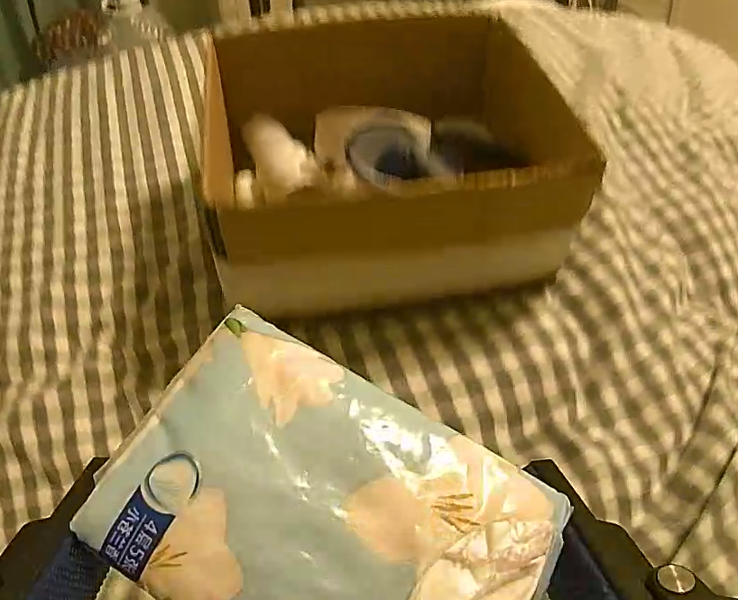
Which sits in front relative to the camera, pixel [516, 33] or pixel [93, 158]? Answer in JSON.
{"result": "pixel [516, 33]"}
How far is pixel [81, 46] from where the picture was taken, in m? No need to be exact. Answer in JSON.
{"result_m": 1.66}
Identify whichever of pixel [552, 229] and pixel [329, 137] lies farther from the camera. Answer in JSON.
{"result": "pixel [329, 137]"}
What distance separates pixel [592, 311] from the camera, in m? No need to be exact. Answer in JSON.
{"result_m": 0.33}
